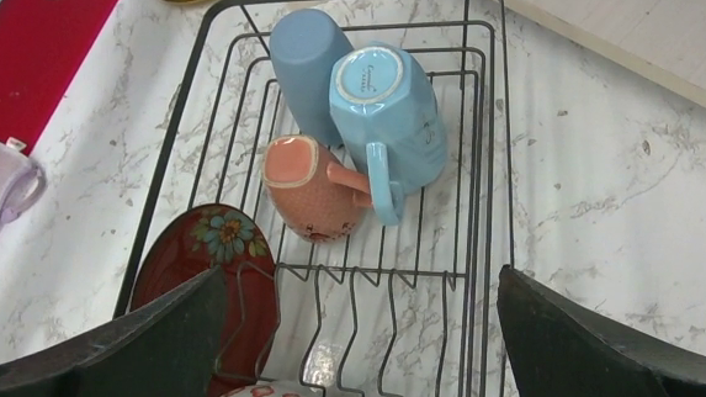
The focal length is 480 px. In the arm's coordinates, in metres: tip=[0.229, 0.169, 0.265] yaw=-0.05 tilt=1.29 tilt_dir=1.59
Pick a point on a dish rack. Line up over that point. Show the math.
Dish rack: at (388, 327)
Where the gripper would land: (440, 368)
Gap right in the image ≈ -0.040 m
Gap up in the image ≈ 0.034 m
Image right, in the arm's axes = (cos(yaw), sin(yaw)) = (cos(-0.05), sin(-0.05)) = (0.999, -0.050)
Image up, in the arm's axes = (-sin(yaw), cos(yaw)) = (0.050, 0.999)
Move = gap right * image right + gap up * image up = -0.040 * (0.999, -0.050) + 0.034 * (0.050, 0.999) = (-0.038, 0.036) m
Goal = tip + move = (0.229, 0.169) + (-0.038, 0.036) = (0.191, 0.205) m
Length of the move = sqrt((-0.038)^2 + 0.036^2) = 0.052 m
Already lined up (within 0.02 m)? 0.052 >= 0.02, so no
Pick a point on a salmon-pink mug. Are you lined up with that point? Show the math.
Salmon-pink mug: at (320, 197)
Where the gripper would land: (440, 368)
Gap right in the image ≈ -0.070 m
Gap up in the image ≈ 0.113 m
Image right, in the arm's axes = (cos(yaw), sin(yaw)) = (cos(-0.05), sin(-0.05)) = (0.999, -0.050)
Image up, in the arm's axes = (-sin(yaw), cos(yaw)) = (0.050, 0.999)
Move = gap right * image right + gap up * image up = -0.070 * (0.999, -0.050) + 0.113 * (0.050, 0.999) = (-0.064, 0.116) m
Goal = tip + move = (0.229, 0.169) + (-0.064, 0.116) = (0.165, 0.285) m
Length of the move = sqrt((-0.064)^2 + 0.116^2) = 0.132 m
Lined up (within 0.02 m)? 0.132 >= 0.02, so no
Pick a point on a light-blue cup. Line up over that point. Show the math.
Light-blue cup: at (383, 101)
Where the gripper would land: (440, 368)
Gap right in the image ≈ -0.013 m
Gap up in the image ≈ 0.155 m
Image right, in the arm's axes = (cos(yaw), sin(yaw)) = (cos(-0.05), sin(-0.05)) = (0.999, -0.050)
Image up, in the arm's axes = (-sin(yaw), cos(yaw)) = (0.050, 0.999)
Move = gap right * image right + gap up * image up = -0.013 * (0.999, -0.050) + 0.155 * (0.050, 0.999) = (-0.005, 0.155) m
Goal = tip + move = (0.229, 0.169) + (-0.005, 0.155) = (0.224, 0.324) m
Length of the move = sqrt((-0.005)^2 + 0.155^2) = 0.155 m
Already lined up (within 0.02 m)? 0.155 >= 0.02, so no
